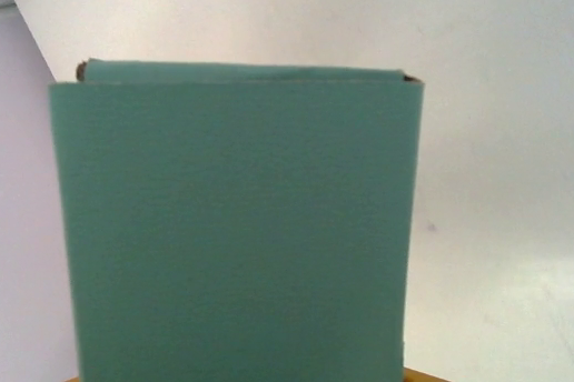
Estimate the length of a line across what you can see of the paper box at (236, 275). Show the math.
Real size ~ 4.5 cm
Edges: (69, 271), (407, 280)
Apparent size = sqrt((407 - 69)**2 + (280 - 271)**2) = 338 px
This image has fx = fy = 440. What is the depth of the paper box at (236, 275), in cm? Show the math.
Distance from the camera = focal length * real size / apparent size = 440 * 4.5 / 338 = 5.9 cm
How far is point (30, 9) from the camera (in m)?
0.635
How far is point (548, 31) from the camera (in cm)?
17.0
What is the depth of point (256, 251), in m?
0.056
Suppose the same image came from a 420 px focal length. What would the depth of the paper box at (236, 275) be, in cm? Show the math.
Distance from the camera = focal length * real size / apparent size = 420 * 4.5 / 338 = 5.6 cm
